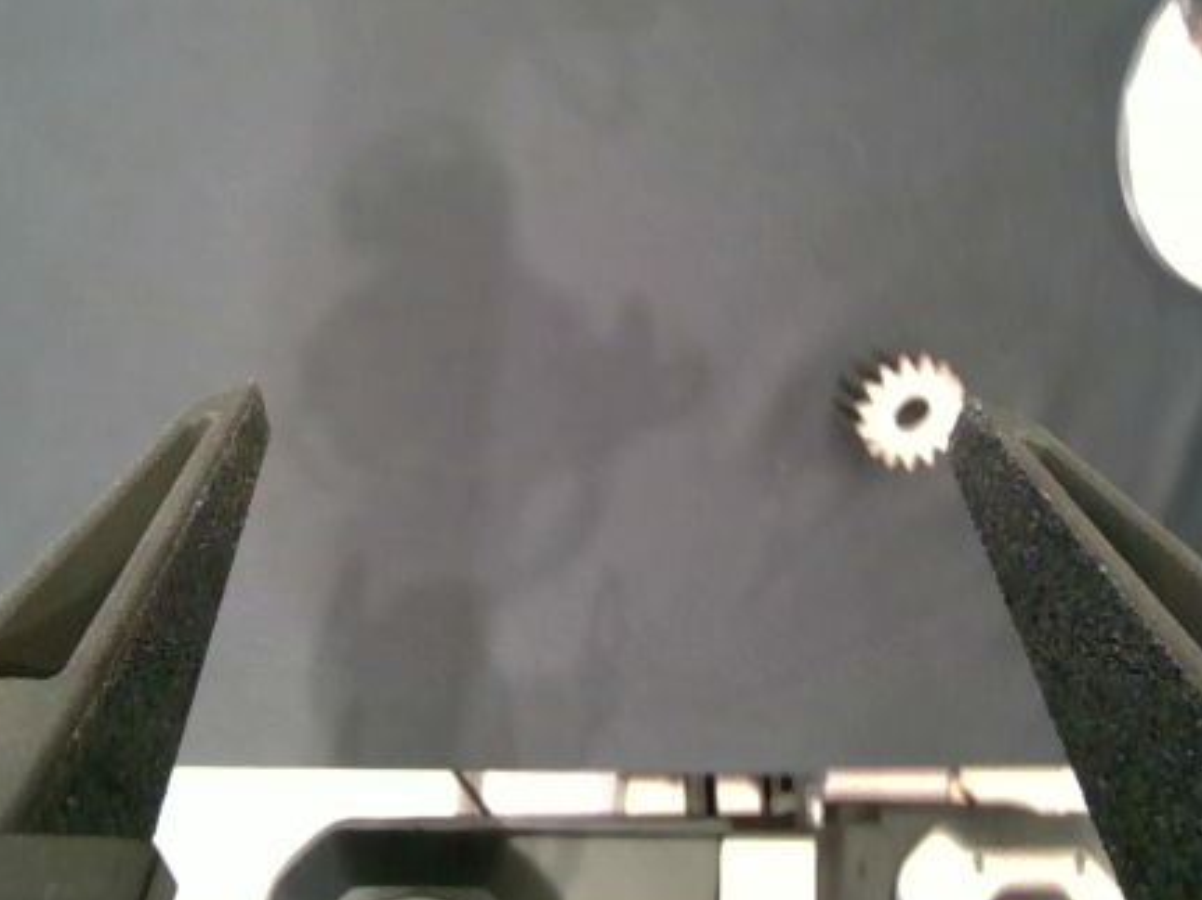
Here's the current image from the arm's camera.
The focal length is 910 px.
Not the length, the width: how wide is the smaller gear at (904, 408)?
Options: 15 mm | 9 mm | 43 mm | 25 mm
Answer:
43 mm
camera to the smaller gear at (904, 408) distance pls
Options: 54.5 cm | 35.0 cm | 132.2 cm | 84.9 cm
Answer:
35.0 cm
